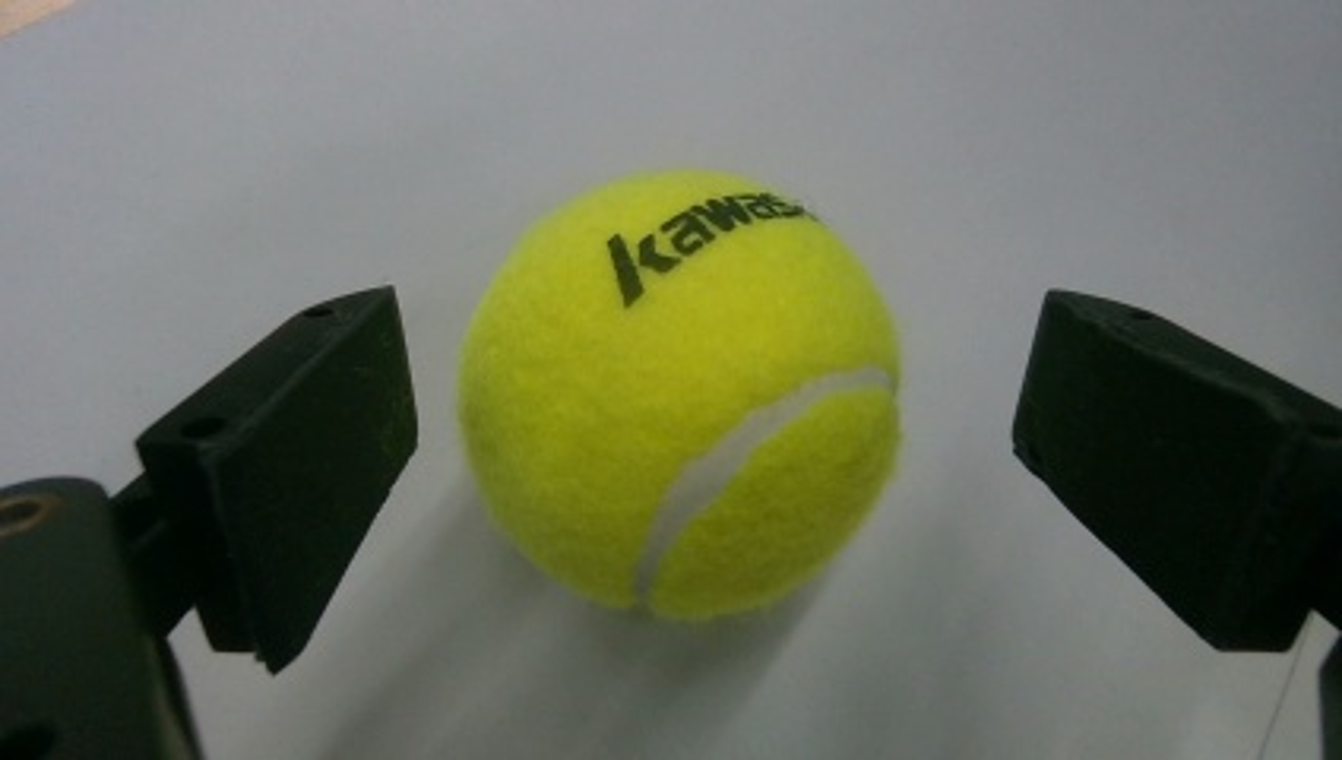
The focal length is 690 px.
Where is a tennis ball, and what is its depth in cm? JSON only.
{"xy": [678, 384], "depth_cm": 7.7}
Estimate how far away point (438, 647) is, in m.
0.12
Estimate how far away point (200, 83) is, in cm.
16.0
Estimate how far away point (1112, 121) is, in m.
0.19
